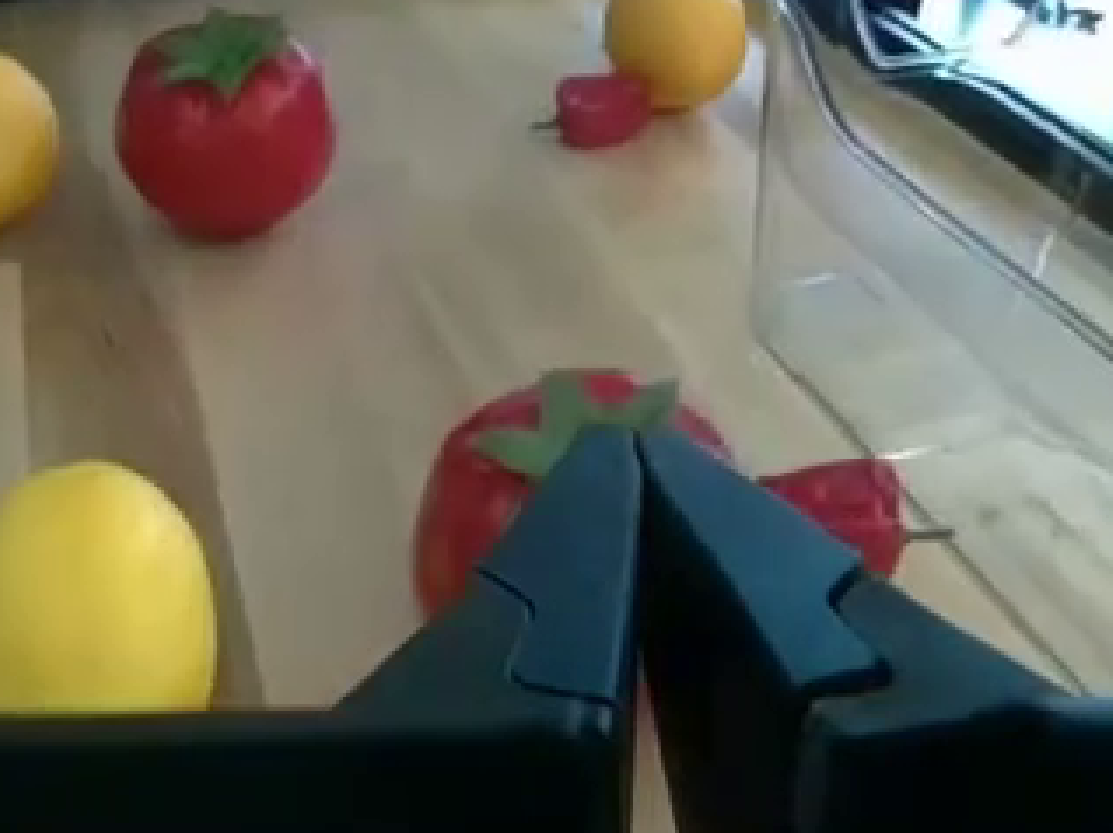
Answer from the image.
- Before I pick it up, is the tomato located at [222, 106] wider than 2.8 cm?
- Yes.
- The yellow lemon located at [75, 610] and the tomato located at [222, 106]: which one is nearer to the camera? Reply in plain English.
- The yellow lemon.
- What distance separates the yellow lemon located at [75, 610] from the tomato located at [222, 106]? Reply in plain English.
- Close to 17.6 cm.
